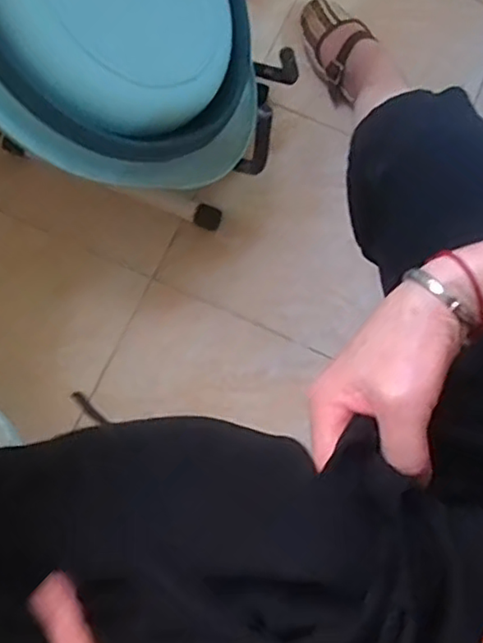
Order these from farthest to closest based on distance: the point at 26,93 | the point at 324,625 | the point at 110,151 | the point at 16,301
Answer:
the point at 16,301
the point at 110,151
the point at 26,93
the point at 324,625

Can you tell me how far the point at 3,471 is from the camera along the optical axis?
51.7 cm

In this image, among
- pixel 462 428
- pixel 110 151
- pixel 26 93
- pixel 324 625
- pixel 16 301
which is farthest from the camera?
pixel 16 301

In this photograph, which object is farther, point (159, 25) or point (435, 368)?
point (159, 25)

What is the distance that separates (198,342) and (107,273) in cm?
14.6

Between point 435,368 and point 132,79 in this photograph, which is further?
point 132,79

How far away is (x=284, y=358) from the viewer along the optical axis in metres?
0.826

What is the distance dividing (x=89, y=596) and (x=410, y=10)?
0.903m

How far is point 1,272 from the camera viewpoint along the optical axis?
826 millimetres

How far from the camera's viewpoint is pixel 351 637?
300 mm

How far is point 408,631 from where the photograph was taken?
0.966 feet

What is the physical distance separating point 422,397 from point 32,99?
0.406 m

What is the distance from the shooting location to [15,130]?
21.31 inches

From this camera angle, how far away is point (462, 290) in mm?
327

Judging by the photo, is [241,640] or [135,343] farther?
[135,343]

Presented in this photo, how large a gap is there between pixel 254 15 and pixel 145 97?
41.1 cm

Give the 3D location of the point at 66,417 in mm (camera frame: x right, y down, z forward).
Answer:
(-210, 112, 799)

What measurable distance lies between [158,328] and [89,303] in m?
0.094

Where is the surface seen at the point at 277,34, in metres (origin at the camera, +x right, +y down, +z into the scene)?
(0.052, -0.421, 0.913)

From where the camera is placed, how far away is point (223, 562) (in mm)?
321

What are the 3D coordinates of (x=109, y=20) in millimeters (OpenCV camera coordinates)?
(-119, -272, 561)

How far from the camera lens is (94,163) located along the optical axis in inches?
22.94

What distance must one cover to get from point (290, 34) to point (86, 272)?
1.470 feet
